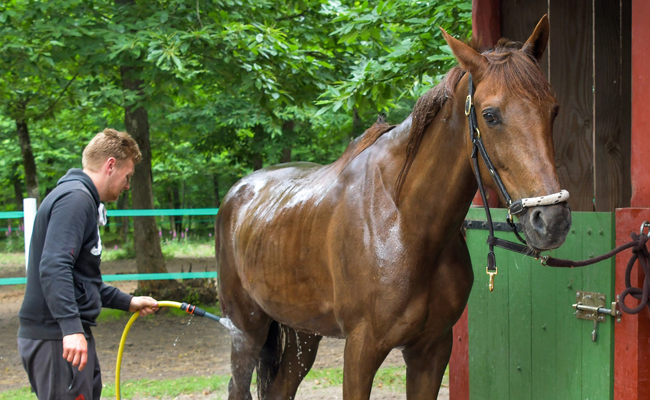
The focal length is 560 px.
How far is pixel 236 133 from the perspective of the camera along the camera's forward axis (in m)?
9.60

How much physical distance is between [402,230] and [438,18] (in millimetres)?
3495

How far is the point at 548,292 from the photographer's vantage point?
311cm

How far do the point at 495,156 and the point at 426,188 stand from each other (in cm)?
44

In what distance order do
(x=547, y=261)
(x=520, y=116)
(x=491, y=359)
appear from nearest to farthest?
(x=520, y=116)
(x=547, y=261)
(x=491, y=359)

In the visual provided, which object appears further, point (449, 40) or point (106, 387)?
point (106, 387)

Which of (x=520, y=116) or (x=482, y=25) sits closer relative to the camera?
(x=520, y=116)

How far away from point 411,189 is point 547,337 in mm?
1337

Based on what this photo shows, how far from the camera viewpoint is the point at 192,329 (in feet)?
25.5

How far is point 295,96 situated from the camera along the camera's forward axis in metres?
6.98

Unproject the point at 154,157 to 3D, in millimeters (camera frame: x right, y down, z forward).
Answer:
(-3968, -990, 13094)

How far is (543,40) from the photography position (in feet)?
7.43

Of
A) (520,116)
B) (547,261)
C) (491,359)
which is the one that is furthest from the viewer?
(491,359)

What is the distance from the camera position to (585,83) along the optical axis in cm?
378

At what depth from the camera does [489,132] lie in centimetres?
206

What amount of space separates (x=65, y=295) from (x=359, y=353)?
4.17ft

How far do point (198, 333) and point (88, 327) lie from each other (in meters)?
5.27

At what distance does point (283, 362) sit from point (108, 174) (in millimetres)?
1929

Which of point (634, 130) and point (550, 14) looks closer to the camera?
point (634, 130)

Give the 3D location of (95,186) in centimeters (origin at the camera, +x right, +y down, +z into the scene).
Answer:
(-106, -6, 259)

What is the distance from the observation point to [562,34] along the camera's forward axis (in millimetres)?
3754

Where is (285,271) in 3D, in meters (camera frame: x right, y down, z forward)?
(-0.22, 0.39, 3.09)

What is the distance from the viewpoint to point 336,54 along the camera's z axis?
7621 millimetres
